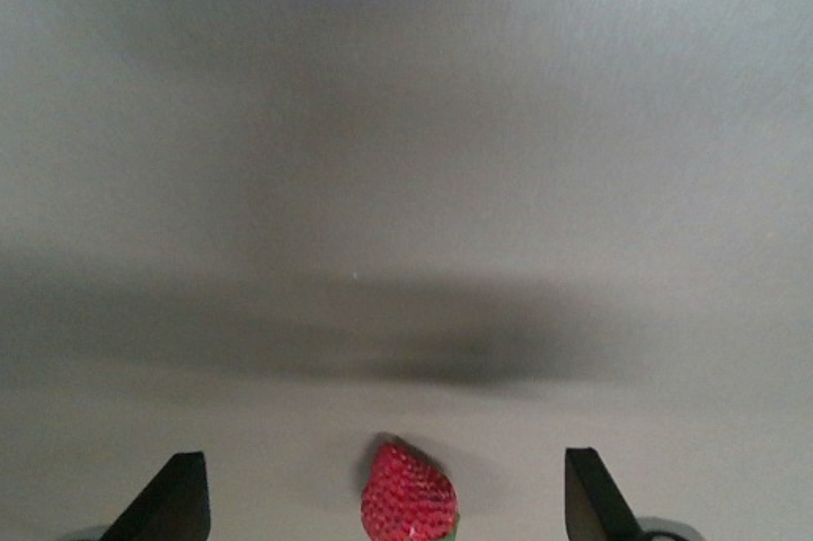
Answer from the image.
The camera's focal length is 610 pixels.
Looking down the gripper's axis, how far ahead of the tips is the red strawberry at [408, 497]?
(1) 23 millimetres
(2) 98 millimetres
(3) 61 millimetres
(4) 38 millimetres
(1) 23 millimetres
How far do the fingertips need to slide left or right to match up with the red strawberry at [408, 497]? Roughly is fine.
right by 5 millimetres
From the camera's perspective on the wrist, up or down to point at the red strawberry at [408, 497]?
(1) up
(2) down
(2) down
